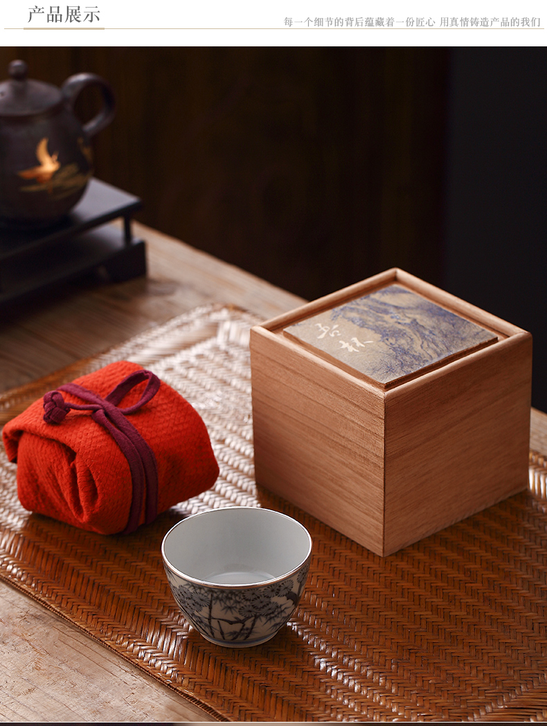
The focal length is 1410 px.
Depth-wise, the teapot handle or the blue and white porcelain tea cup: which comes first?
blue and white porcelain tea cup
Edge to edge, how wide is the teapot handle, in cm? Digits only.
4.4
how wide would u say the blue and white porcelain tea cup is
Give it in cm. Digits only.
7.3
